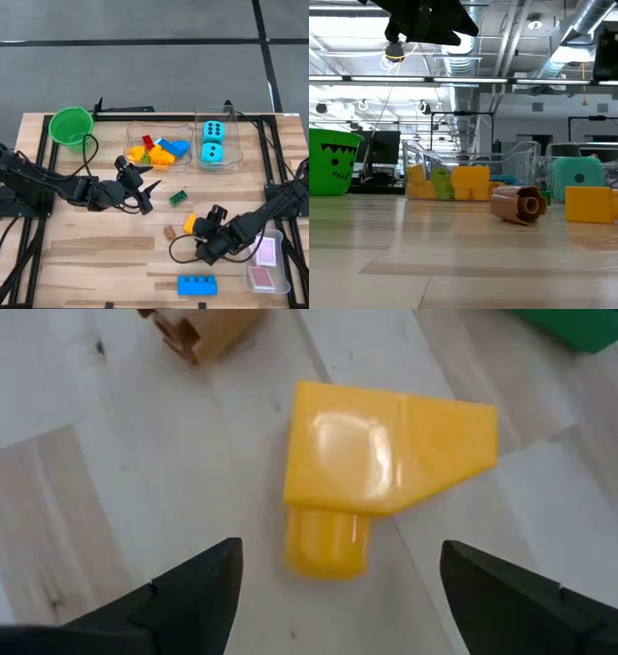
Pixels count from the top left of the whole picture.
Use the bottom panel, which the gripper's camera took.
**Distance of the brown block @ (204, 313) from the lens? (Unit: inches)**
It's about 4.7 in away.

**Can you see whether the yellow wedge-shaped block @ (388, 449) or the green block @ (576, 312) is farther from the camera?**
The green block, I'd say.

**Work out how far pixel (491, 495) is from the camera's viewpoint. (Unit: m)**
Maybe 0.143 m.

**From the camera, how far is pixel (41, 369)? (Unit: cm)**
Looks like 13.8 cm.

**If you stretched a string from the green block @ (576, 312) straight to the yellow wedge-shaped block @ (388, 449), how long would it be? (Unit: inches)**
Around 4.0 in, point to point.

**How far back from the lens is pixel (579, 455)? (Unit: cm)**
14.9 cm, roughly.

